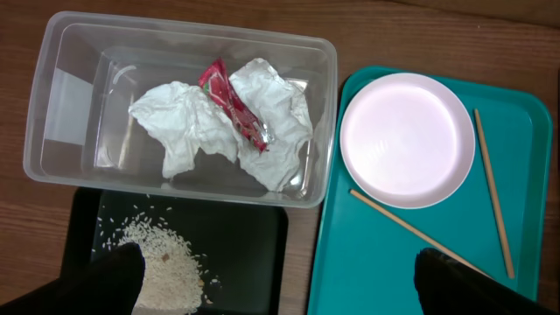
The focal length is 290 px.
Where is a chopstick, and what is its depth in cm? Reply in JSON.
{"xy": [491, 180], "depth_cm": 40.4}
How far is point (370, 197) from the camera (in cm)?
40.0
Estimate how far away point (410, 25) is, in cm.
42.5
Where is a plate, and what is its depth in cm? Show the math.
Location: (407, 131)
Edge pixels: (407, 73), (407, 208)
Apparent size = 208 - 73 = 135 px
True size ≈ 19.0 cm
Distance from the camera = focal length · true size / apparent size = 290 · 19.0 / 135 = 40.8 cm
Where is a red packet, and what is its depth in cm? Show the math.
Location: (214, 83)
Edge pixels: (208, 68), (262, 151)
Apparent size = √((262 - 208)² + (151 - 68)²) = 99 px
True size ≈ 12.7 cm
Distance from the camera = focal length · true size / apparent size = 290 · 12.7 / 99 = 37.2 cm
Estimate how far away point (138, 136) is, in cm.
39.9
